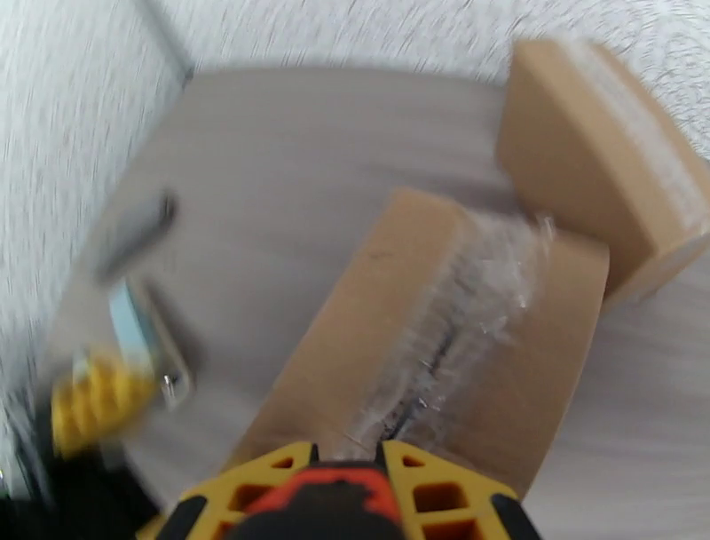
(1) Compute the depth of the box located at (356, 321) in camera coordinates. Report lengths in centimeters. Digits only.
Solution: 18.7
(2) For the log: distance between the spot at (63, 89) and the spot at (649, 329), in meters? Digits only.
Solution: 0.874
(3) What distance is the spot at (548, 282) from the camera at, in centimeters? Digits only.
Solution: 16.6
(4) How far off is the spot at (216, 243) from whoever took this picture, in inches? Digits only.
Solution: 16.6
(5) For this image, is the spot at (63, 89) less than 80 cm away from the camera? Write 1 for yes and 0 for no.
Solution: 1
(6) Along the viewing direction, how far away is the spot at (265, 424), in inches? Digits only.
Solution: 6.9
